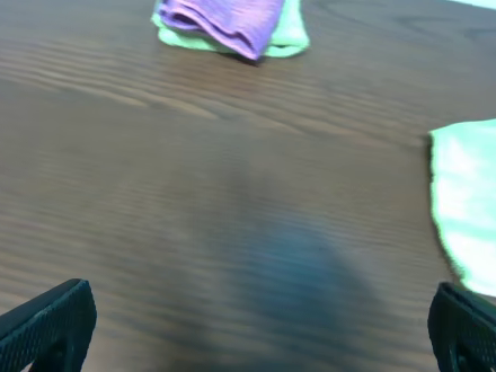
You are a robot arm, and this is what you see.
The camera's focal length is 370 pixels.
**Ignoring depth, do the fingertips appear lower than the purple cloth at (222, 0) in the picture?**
Yes

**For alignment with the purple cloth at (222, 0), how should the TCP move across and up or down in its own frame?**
3.5 centimeters left, then 6.4 centimeters up

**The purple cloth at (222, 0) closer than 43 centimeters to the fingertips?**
Yes

